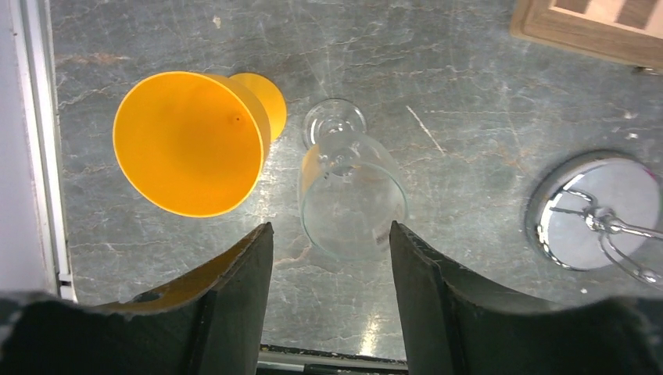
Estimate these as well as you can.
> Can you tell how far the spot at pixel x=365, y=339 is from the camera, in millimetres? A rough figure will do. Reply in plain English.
Its depth is about 449 mm.
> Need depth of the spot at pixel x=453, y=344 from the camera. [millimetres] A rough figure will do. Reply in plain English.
Estimated at 71 mm.
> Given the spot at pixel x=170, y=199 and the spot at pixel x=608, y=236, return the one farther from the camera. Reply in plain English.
The spot at pixel x=608, y=236 is farther.
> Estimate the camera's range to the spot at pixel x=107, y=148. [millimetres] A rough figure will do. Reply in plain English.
Close to 350 mm.
